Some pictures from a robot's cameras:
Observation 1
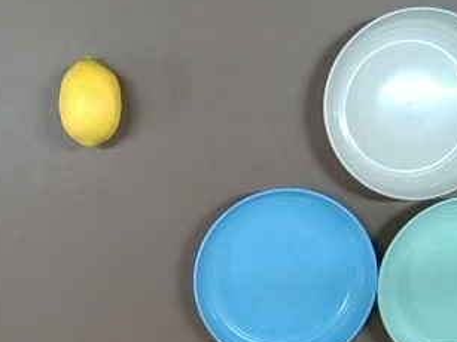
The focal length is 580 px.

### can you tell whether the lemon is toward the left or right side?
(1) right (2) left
2

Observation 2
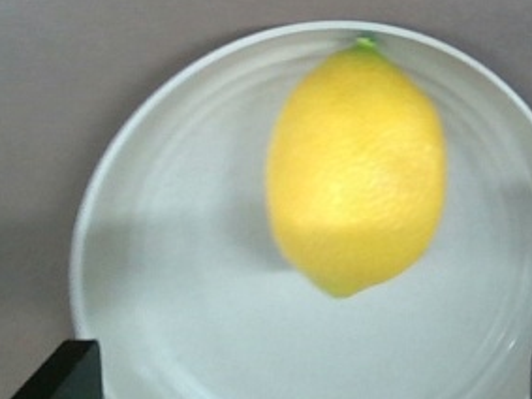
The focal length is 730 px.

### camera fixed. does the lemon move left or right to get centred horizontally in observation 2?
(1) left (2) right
1

